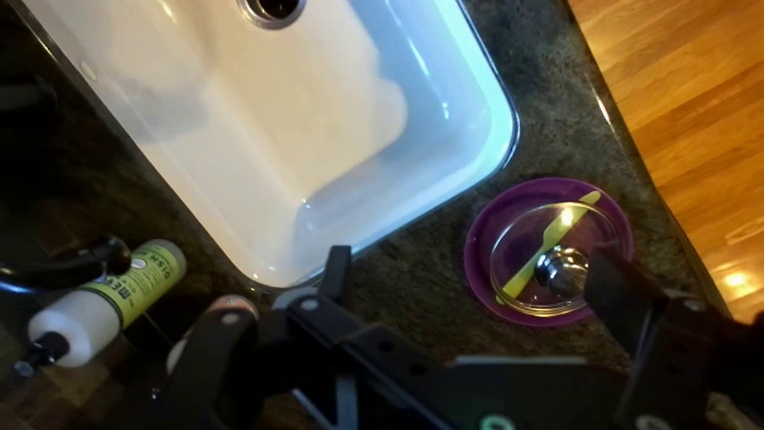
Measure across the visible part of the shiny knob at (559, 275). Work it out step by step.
Actual size ≈ 5.3 cm
Edge pixels: (556, 294), (565, 248)
Apparent size = √((565 − 556)² + (294 − 248)²) = 47 px
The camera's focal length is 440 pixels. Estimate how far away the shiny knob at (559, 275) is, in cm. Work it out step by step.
Depth = focal length × actual size / apparent size = 440 × 5.3 / 47 = 49.6 cm
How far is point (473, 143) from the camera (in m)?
0.559
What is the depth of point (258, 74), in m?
0.710
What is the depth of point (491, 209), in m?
0.499
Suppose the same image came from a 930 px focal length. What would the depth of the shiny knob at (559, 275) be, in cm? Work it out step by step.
Depth = focal length × actual size / apparent size = 930 × 5.3 / 47 = 104.9 cm
